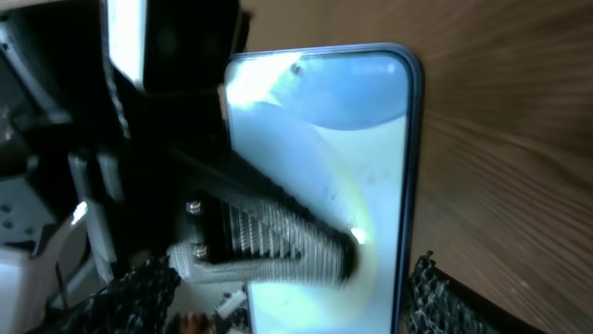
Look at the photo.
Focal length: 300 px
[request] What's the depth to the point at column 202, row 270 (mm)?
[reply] Looks like 122 millimeters.
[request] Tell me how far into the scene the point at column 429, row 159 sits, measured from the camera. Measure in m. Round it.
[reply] Roughly 0.28 meters from the viewpoint.
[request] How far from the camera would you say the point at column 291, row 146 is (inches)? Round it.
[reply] 4 inches.
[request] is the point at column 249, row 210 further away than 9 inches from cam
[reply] no
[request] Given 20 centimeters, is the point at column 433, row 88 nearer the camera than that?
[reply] no
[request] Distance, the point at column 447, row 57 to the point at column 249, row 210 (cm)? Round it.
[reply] About 24 centimeters apart.
